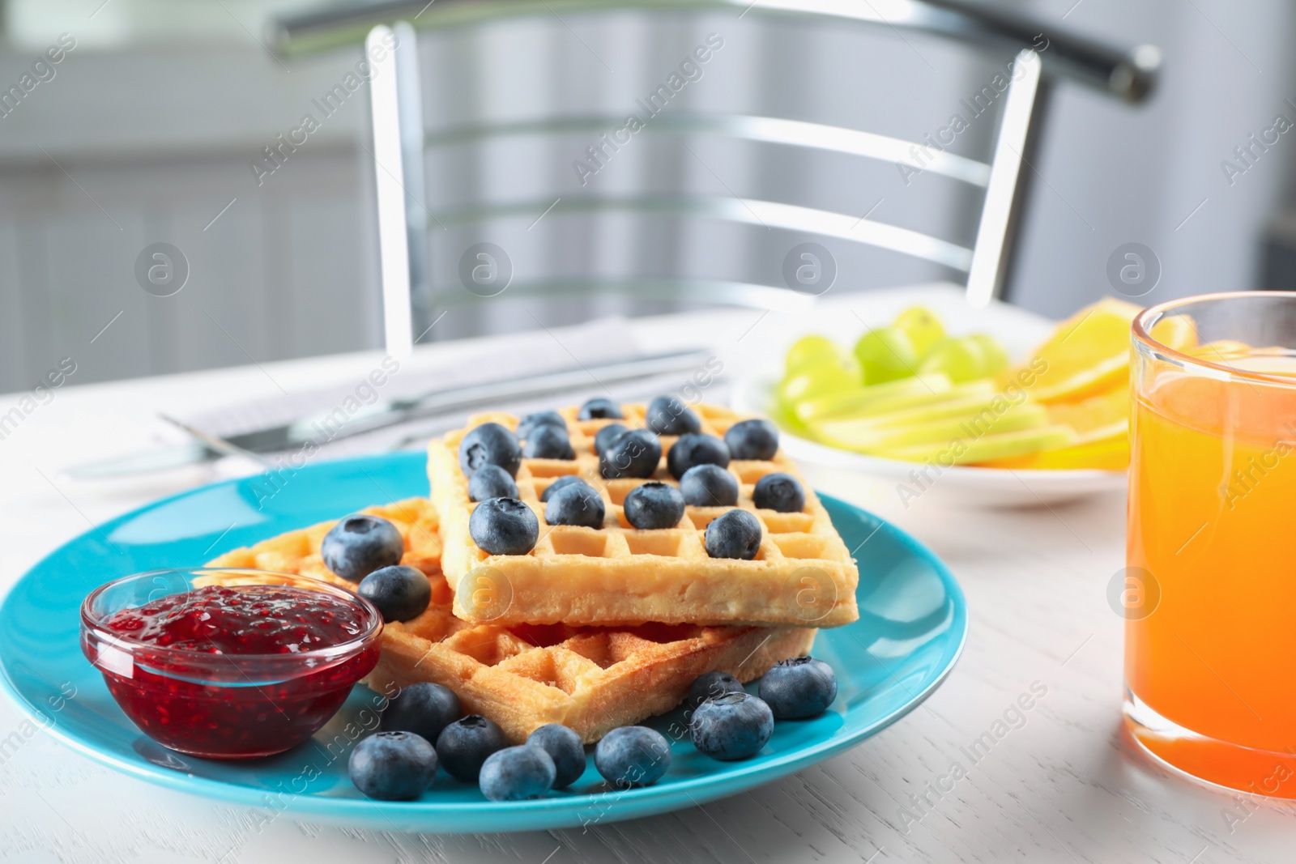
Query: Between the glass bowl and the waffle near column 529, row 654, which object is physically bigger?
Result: I think the waffle.
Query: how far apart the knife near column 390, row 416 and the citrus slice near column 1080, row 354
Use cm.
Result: The distance is about 23.5 cm.
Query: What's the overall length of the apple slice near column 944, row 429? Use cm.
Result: 7.2 cm or so.
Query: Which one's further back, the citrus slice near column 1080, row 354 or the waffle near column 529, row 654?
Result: The citrus slice sits farther back.
